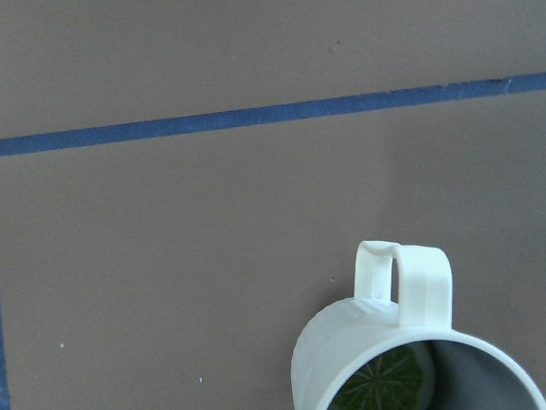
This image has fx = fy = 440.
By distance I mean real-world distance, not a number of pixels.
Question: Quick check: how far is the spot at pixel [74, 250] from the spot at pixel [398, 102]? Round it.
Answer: 20 cm or so.

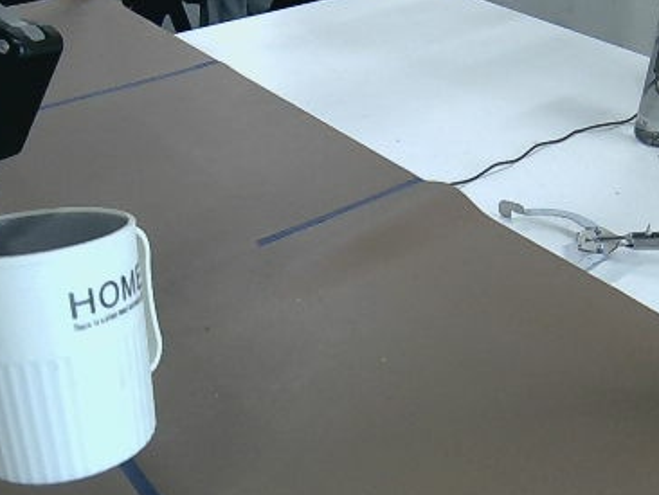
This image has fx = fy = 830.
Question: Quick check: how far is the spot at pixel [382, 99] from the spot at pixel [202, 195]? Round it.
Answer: 51 cm or so.

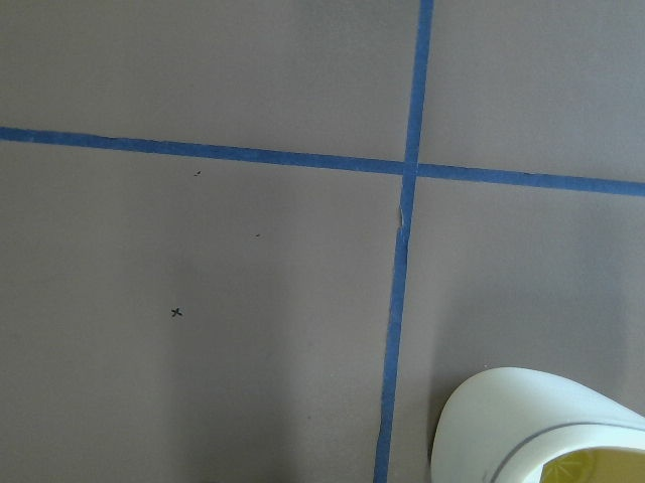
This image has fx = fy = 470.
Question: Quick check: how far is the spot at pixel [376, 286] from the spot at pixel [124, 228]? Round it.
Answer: 20 cm or so.

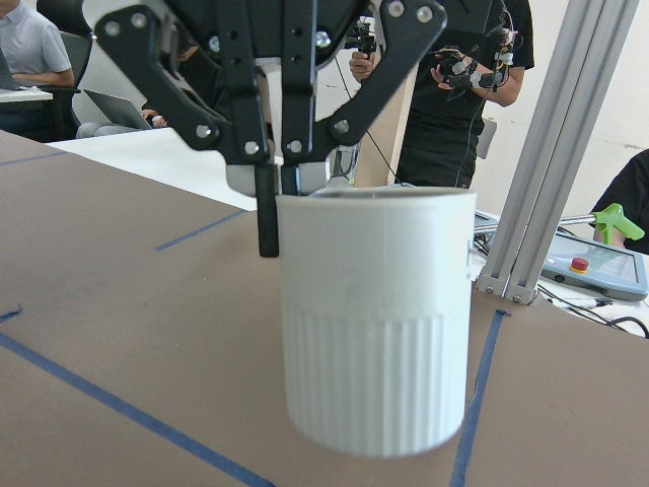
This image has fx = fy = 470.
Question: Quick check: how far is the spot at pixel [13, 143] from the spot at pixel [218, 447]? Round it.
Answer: 84 cm or so.

